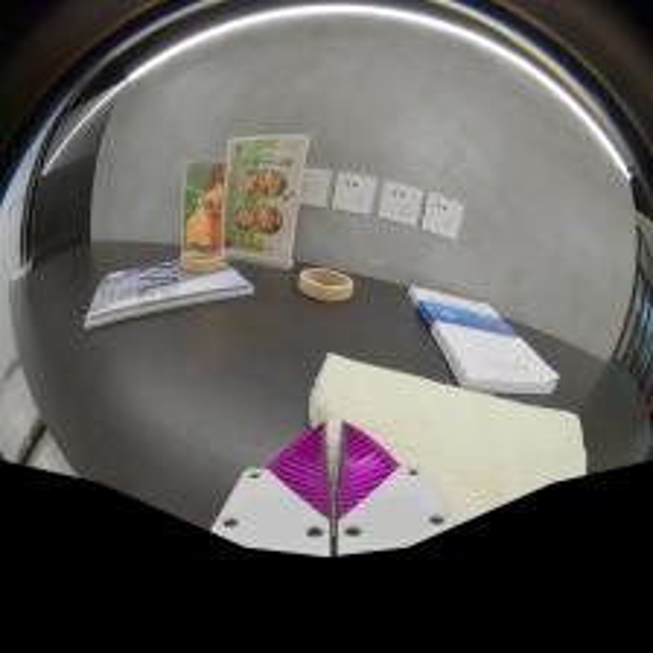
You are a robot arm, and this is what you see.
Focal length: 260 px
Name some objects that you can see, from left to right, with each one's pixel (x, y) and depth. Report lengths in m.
- magazine: [120, 295]; 0.324 m
- beige tape roll: [196, 263]; 0.437 m
- magazine: [263, 173]; 0.480 m
- white wall socket: [316, 182]; 0.516 m
- beige tape roll: [319, 284]; 0.429 m
- white wall socket: [354, 193]; 0.513 m
- white wall socket: [403, 205]; 0.500 m
- white wall socket: [444, 217]; 0.491 m
- white blue book: [485, 354]; 0.322 m

